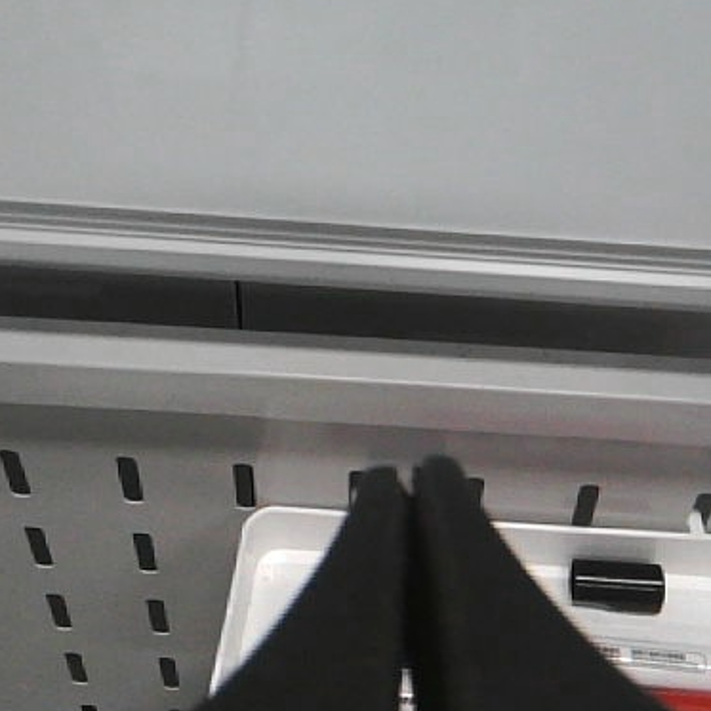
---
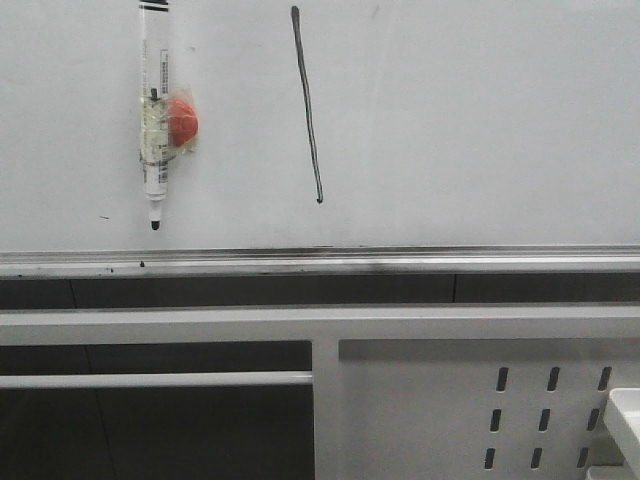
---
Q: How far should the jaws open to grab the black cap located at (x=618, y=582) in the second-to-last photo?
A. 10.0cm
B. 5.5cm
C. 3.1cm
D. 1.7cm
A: D
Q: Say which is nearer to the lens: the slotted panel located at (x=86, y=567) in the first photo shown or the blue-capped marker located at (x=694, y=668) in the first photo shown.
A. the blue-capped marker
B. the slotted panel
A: A
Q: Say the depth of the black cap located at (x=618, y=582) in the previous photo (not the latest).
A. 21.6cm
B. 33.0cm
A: B
